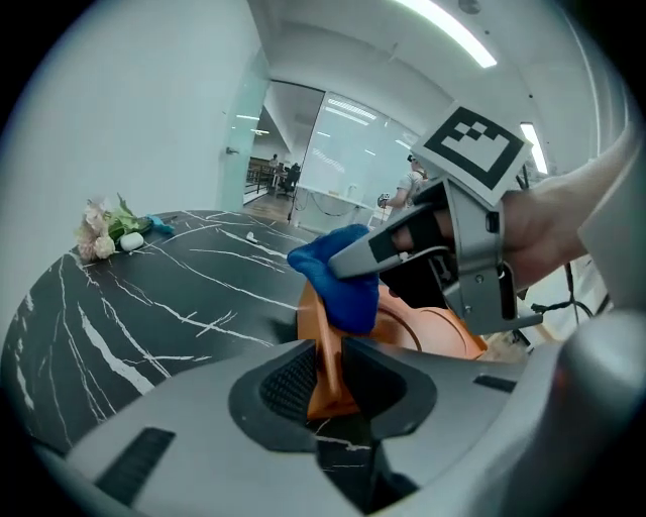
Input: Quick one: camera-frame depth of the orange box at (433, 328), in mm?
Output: 165mm.
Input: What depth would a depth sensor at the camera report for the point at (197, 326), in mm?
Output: 143mm.
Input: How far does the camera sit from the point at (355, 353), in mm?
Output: 89mm.
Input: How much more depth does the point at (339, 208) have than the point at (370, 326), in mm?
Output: 2363mm.
